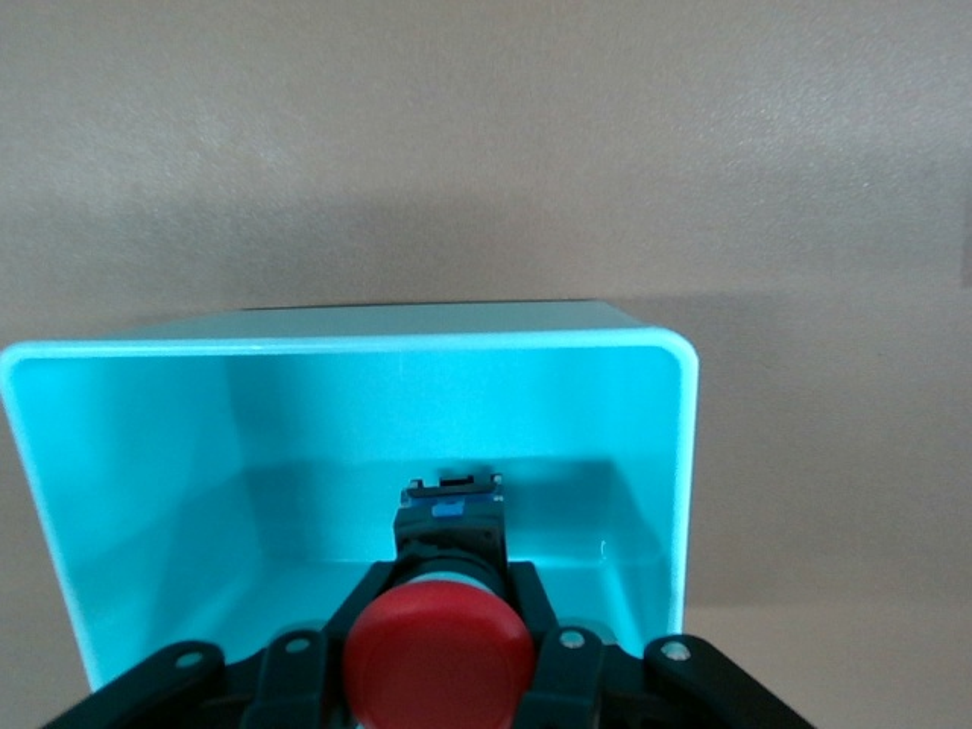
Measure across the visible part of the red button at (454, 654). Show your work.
Real size ≈ 3.8 cm
Edge pixels: (343, 654), (533, 654)
Apparent size = 533 − 343 = 190 px
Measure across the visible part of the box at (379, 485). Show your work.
Real size ≈ 14.5 cm
Edge pixels: (38, 508), (689, 466)
Apparent size = √((689 − 38)² + (508 − 466)²) = 652 px
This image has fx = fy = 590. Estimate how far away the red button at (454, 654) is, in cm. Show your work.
Distance = focal length × real size / apparent size = 590 × 3.8 / 190 = 11.8 cm
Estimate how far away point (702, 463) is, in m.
0.195
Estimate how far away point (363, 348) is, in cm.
13.3
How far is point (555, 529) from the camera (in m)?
0.206
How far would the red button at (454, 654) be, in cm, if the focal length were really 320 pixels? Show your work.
Distance = focal length × real size / apparent size = 320 × 3.8 / 190 = 6.4 cm
